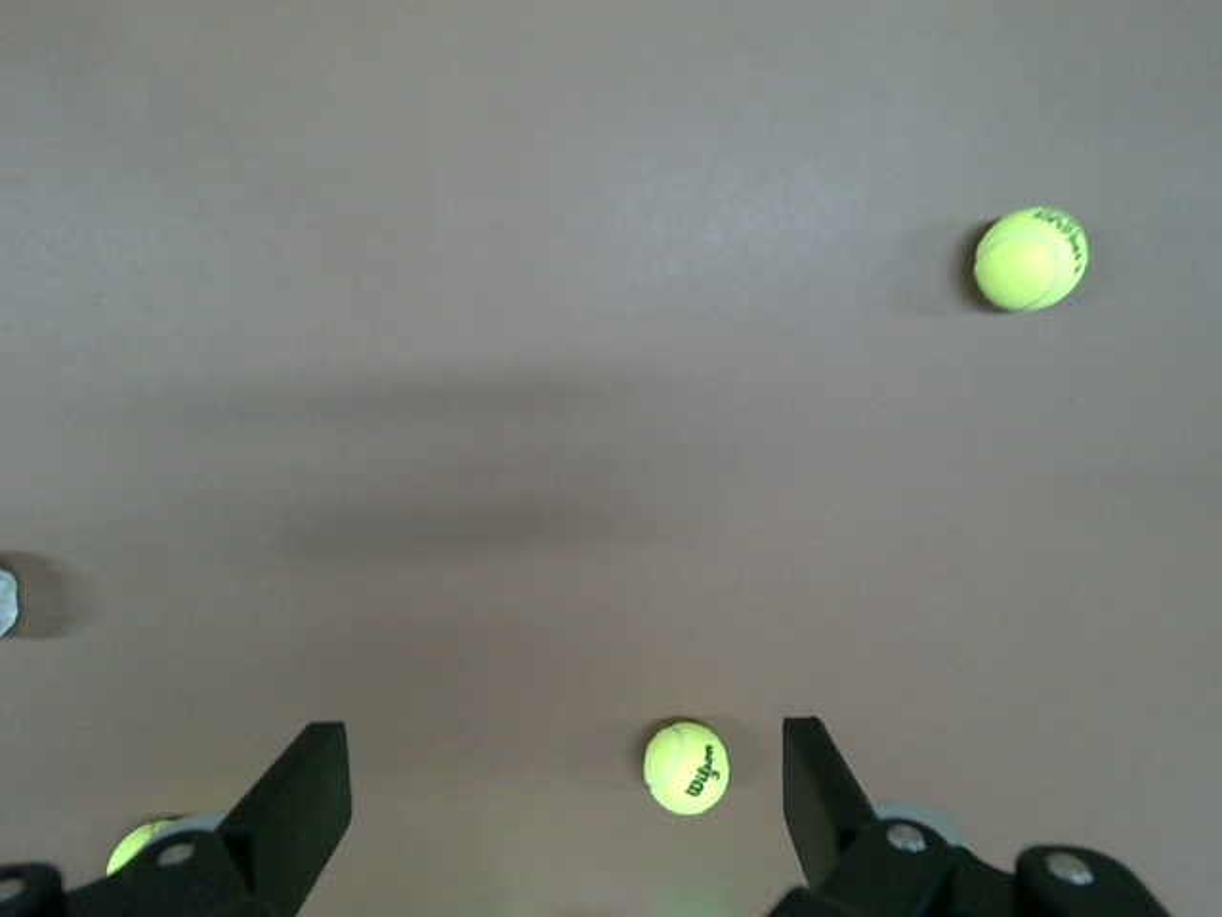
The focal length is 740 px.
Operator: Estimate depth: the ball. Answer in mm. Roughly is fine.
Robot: The ball lies at roughly 568 mm from the camera.
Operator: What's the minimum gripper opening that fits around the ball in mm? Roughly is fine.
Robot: The physical width of the ball comes out to 69 mm.
